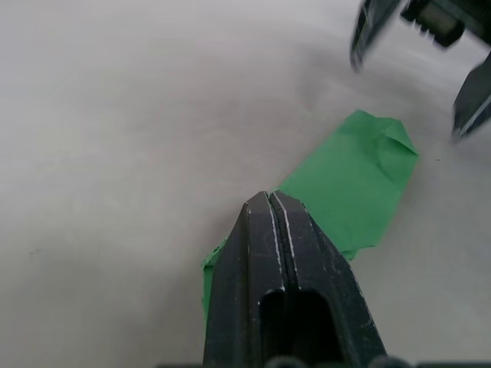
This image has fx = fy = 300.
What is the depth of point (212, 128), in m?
0.13
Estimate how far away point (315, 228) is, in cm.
7.2
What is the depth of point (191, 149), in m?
0.12
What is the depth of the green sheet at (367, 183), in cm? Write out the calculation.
Real size ≈ 4.2 cm
Edge pixels: (325, 140), (394, 211)
Size in the image = √((394 - 325)² + (211 - 140)²) = 99 px
Distance from the camera = focal length · real size / size in the image = 300 · 4.2 / 99 = 12.7 cm
